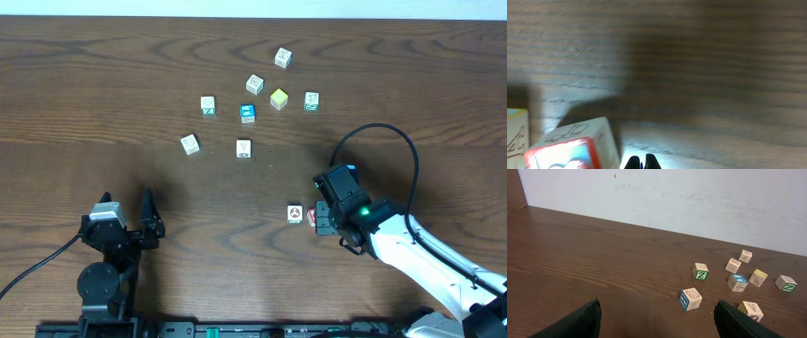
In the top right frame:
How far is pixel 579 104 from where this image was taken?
0.119 meters

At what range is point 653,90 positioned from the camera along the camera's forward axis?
0.119 m

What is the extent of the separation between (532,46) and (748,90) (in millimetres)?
112

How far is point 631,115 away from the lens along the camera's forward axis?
120mm

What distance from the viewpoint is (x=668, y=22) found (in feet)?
0.379

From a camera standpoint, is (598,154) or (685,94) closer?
(598,154)

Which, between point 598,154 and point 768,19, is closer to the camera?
point 598,154

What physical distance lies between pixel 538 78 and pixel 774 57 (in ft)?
0.392

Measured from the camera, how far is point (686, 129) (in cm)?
12.2

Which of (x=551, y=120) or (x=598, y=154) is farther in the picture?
(x=551, y=120)

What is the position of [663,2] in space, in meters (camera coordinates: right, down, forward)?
(0.003, -0.040, 0.114)

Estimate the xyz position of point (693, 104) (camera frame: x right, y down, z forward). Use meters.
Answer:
(0.018, 0.010, 0.120)

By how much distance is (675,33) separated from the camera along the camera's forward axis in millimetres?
116

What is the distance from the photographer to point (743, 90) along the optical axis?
0.120m

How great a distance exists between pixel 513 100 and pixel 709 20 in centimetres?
10.9

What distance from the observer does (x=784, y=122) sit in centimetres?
12.3

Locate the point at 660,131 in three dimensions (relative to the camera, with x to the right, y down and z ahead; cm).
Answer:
(0.1, 2.4, 12.1)

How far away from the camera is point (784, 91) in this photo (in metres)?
0.121

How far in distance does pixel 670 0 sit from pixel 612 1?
1.10 inches

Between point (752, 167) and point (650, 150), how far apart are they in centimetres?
5.4
